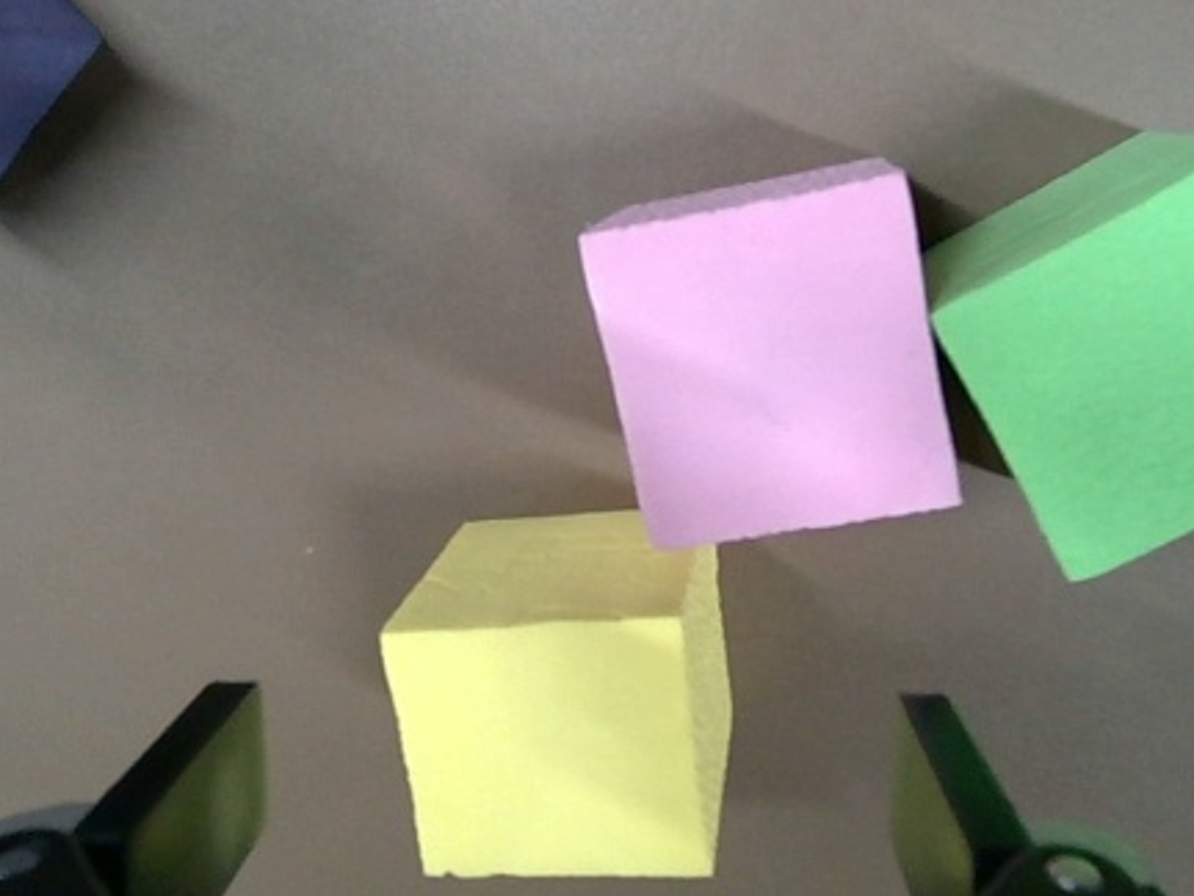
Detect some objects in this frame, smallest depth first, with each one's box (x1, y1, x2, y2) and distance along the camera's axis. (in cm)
- pink cube: [580, 160, 959, 548]; 19.7 cm
- yellow cube: [381, 512, 732, 877]; 21.8 cm

